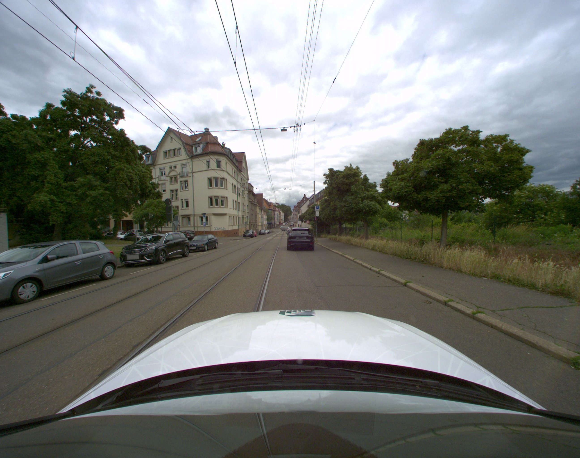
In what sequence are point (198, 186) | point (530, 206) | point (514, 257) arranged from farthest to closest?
point (198, 186), point (530, 206), point (514, 257)

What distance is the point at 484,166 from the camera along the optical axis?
671 centimetres

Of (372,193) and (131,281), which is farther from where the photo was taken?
(372,193)

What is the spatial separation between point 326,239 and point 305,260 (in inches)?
673

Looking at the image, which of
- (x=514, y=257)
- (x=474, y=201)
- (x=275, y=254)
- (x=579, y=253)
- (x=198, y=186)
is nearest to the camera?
(x=579, y=253)

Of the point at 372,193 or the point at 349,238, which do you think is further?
the point at 349,238

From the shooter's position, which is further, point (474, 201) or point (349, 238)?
point (349, 238)

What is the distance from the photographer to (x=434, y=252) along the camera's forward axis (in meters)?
8.50

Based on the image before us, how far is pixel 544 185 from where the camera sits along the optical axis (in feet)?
50.9

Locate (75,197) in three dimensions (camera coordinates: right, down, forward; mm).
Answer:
(-10664, -1458, 10584)

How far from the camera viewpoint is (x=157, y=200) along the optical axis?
22826 mm

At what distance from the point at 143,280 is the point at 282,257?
6596 mm

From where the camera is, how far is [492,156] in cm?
728

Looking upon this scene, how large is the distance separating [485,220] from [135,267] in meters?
23.3

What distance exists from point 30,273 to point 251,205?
63921mm

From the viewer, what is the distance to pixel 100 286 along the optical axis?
611 cm

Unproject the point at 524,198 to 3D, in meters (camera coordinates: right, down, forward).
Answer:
(16.27, -2.05, 15.30)

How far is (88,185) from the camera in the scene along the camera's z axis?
35.7ft

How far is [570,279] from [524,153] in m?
5.53

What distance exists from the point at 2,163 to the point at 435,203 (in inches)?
764

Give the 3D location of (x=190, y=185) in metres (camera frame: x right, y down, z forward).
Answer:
(-18.90, -7.55, 39.42)

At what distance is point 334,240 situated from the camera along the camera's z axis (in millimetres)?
24889

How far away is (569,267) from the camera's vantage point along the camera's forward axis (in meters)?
4.47
